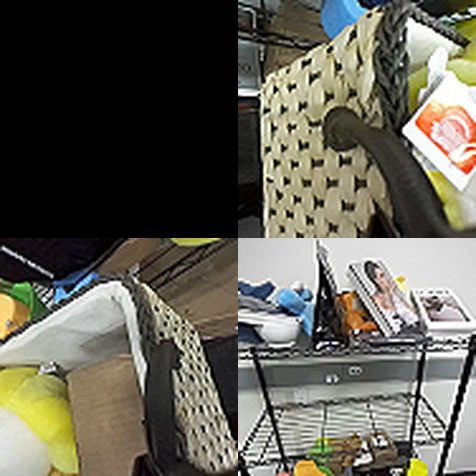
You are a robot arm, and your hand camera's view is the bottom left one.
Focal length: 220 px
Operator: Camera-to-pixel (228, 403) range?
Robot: Its depth is about 31.6 in.
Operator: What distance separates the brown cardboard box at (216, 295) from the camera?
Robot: Around 21.5 in.
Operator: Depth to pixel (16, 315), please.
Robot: 21.1 in, roughly.
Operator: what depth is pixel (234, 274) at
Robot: It's 20.7 in away.
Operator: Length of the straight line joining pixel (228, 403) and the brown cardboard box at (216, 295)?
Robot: Somewhere around 17.4 in.
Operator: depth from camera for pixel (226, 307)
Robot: I'd say 20.6 in.
